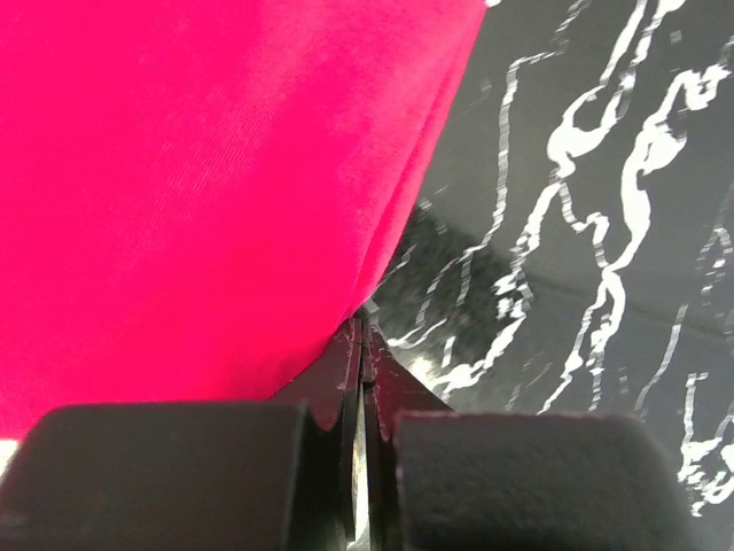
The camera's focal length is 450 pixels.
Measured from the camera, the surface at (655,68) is 178mm away.
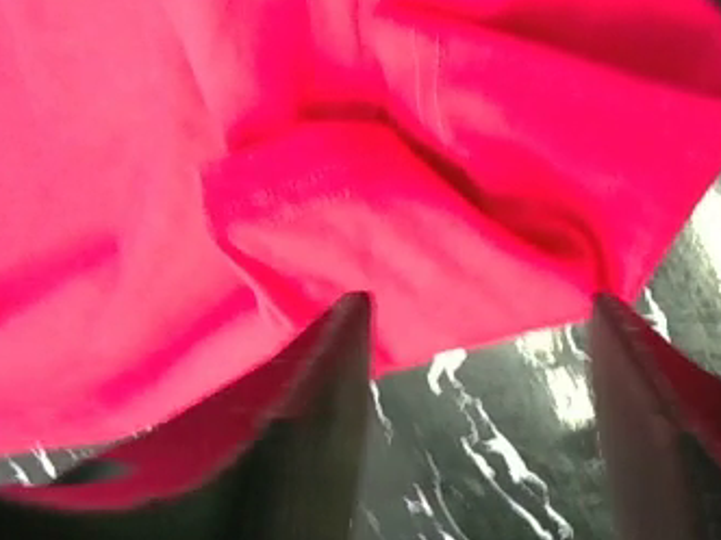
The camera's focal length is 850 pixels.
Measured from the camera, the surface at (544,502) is 274mm away.
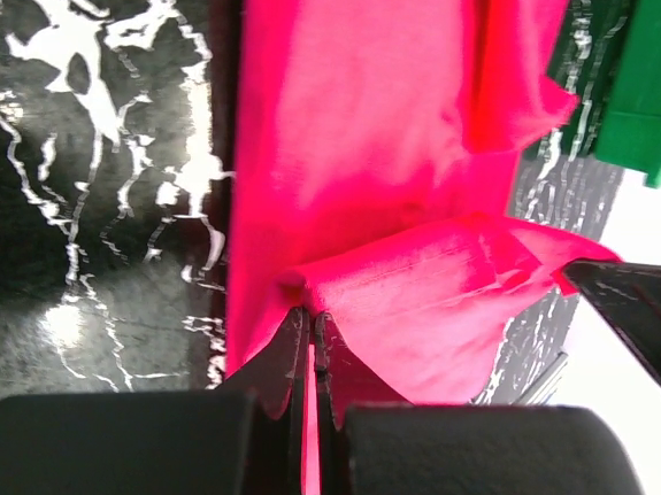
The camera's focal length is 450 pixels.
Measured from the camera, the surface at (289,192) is 162mm away.
